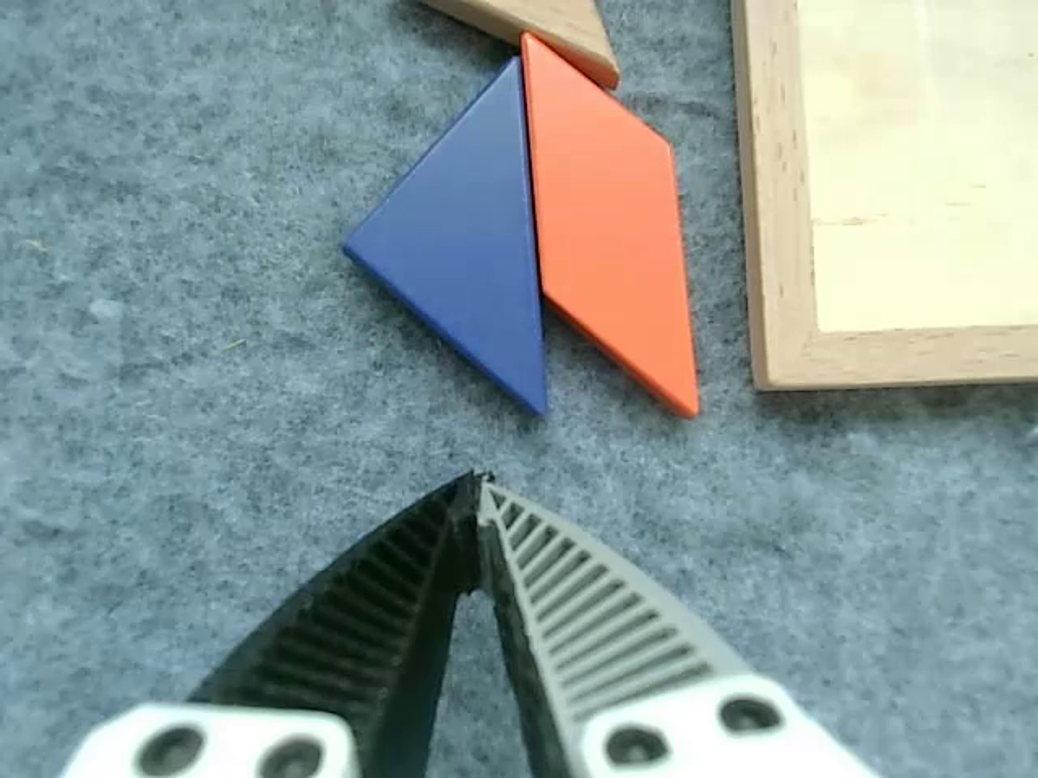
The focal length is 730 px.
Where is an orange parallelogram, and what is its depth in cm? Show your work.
Location: (607, 209)
Edge pixels: (538, 232), (680, 218)
Span in the image = √((680 − 538)² + (232 − 218)²) = 143 px
Actual span ≈ 2.5 cm
Distance = focal length × actual span ÷ span in the image = 730 × 2.5 ÷ 143 = 12.8 cm
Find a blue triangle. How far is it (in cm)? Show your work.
Location: (448, 242)
Edge pixels: (344, 249), (533, 234)
Span in the image = √((533 − 344)² + (249 − 234)²) = 190 px
Actual span ≈ 3.3 cm
Distance = focal length × actual span ÷ span in the image = 730 × 3.3 ÷ 190 = 12.7 cm
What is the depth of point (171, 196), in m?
0.14
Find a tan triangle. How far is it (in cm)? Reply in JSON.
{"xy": [568, 25], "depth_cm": 13.2}
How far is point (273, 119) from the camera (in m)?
0.14
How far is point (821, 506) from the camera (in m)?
0.13
